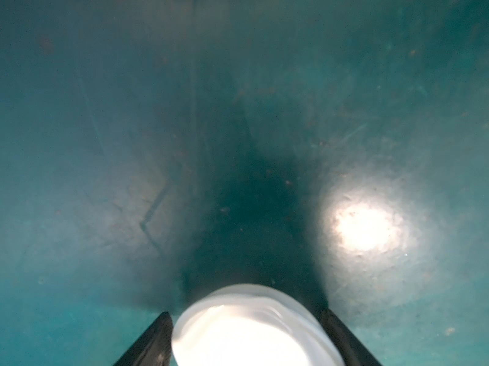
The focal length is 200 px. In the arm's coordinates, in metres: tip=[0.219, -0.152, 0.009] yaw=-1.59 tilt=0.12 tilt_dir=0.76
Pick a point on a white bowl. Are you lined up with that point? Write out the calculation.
White bowl: pixel (251, 335)
Where the gripper would land: (243, 315)
Gap right in the image ≈ 0.004 m
Gap up in the image ≈ 0.015 m (measured parallel to the ground, though from here the point appears below the landing spot)
Image right, in the arm's axes = (cos(yaw), sin(yaw)) = (cos(-1.59), sin(-1.59)) = (-0.019, -1.000)
Image up, in the arm's axes = (-sin(yaw), cos(yaw)) = (1.000, -0.019)
Move = gap right × image right + gap up × image up = 0.004 × (-0.019, -1.000) + 0.015 × (1.000, -0.019) = (0.015, -0.004) m
Target = tip + move = (0.219, -0.152) + (0.015, -0.004) = (0.234, -0.156) m
Distance to move = √(0.015² + (-0.004)²) = 0.016 m
Lined up (within 0.02 m)? 0.016 < 0.02, so yes
